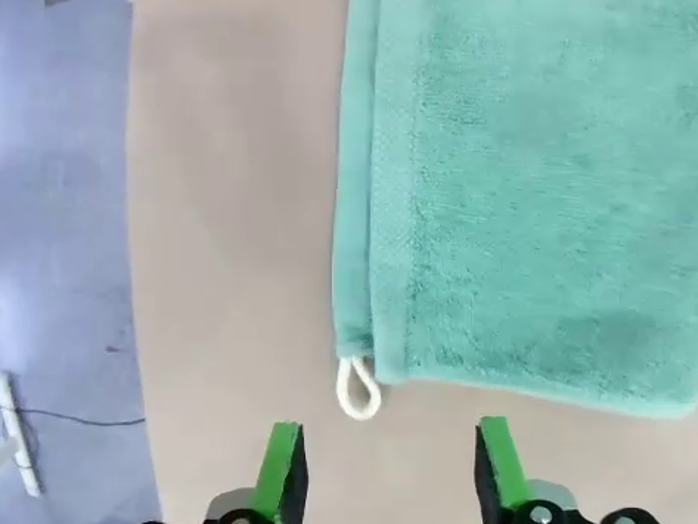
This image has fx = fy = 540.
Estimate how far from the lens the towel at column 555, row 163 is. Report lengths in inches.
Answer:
8.0
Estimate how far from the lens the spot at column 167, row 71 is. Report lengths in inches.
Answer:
8.9
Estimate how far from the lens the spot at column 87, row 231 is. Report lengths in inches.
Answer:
51.0
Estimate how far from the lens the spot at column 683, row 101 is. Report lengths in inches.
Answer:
7.2
